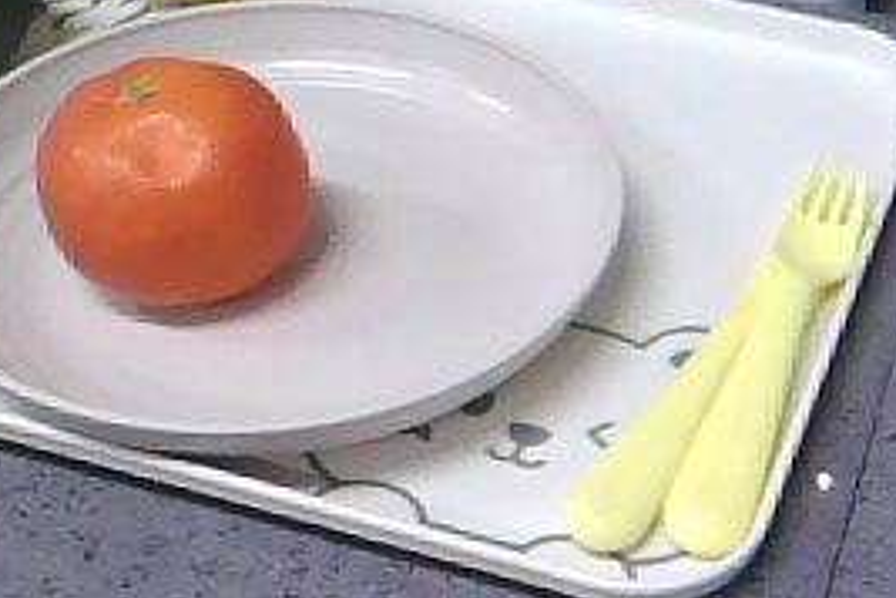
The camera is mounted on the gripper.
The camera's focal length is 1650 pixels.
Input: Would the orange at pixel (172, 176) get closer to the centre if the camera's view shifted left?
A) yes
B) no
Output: A
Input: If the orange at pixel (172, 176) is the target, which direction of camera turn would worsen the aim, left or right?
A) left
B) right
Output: B
